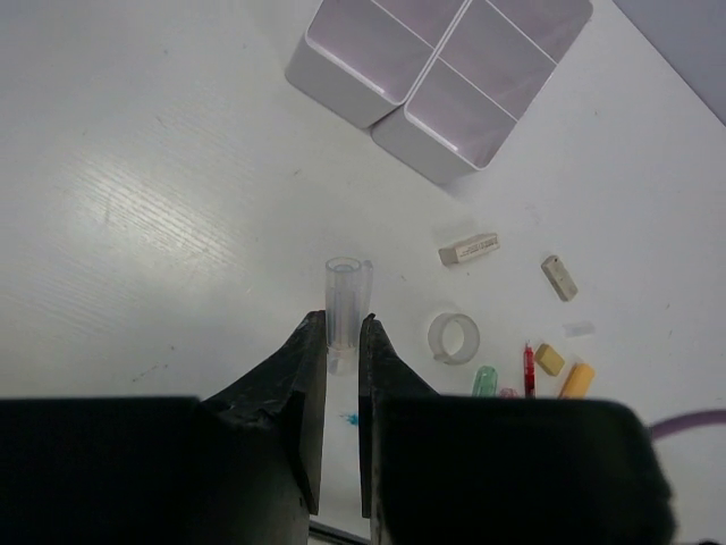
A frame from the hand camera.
1. need distance the spot at (633, 382) to the spot at (427, 241)
Use m. Round it. Use a full sentence.
In the real scene, the spot at (633, 382) and the spot at (427, 241) are separated by 0.35 metres, point to point.
2. Depth order question: does the spot at (716, 110) come after the spot at (410, 269) going away from the camera? Return a boolean.
True
3. How far away does the spot at (99, 354) sit from the point where this was shot? Use m. Round it. Use a full sentence.
Along the camera's viewing axis, the spot at (99, 354) is 0.34 metres out.
4. How far from the camera would you say the spot at (633, 382) is? Use m. Round it. Use a full sentence.
Measured from the camera, the spot at (633, 382) is 0.57 metres away.
